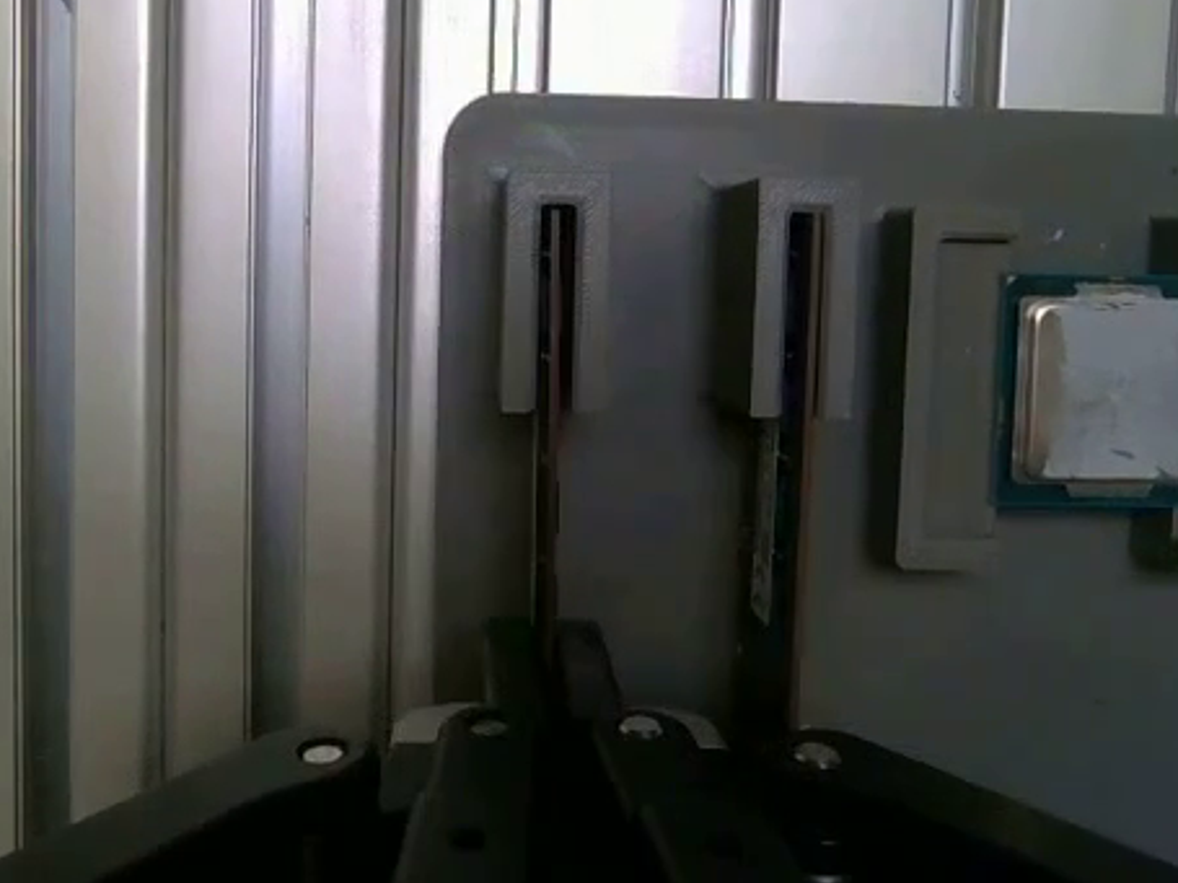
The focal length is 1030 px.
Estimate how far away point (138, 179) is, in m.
0.170
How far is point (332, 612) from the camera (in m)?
0.174
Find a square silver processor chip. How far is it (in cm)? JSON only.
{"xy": [1117, 366], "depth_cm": 15.7}
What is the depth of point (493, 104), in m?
0.165
